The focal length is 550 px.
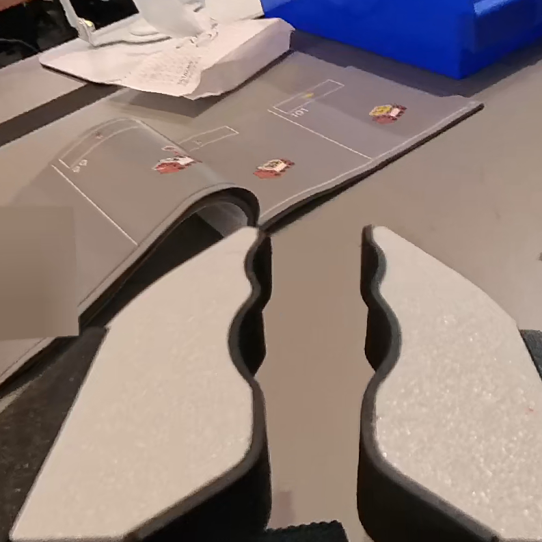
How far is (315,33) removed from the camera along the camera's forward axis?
1.660 ft

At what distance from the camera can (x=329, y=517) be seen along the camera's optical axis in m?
0.176

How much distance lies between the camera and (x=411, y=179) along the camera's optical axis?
0.310 meters

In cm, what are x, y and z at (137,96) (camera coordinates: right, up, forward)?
(-10.9, 14.7, 48.2)

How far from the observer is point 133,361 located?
0.089 metres

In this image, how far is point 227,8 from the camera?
609 millimetres

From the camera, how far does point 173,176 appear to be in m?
0.284

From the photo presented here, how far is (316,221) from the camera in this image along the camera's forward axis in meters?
0.298

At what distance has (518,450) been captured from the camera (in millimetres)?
69

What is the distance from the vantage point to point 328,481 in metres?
0.186
